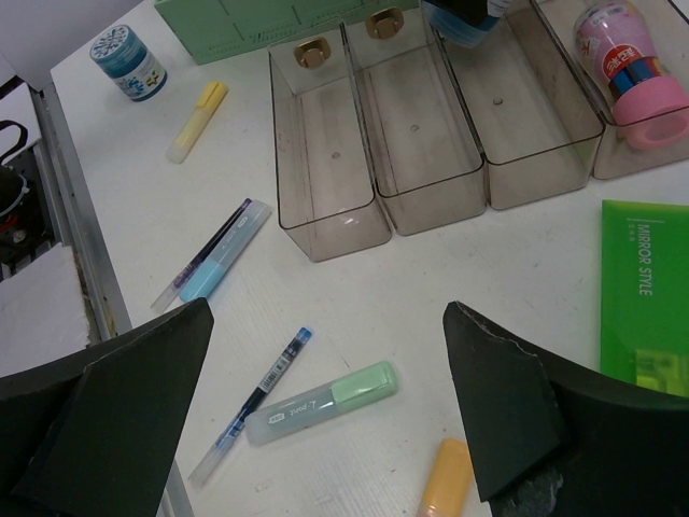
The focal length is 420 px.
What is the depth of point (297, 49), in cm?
42.8
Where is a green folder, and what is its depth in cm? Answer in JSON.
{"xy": [647, 292], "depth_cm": 26.8}
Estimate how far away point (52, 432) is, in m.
0.071
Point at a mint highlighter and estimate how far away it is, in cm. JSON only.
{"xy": [324, 403], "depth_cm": 30.0}
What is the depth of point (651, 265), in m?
0.274
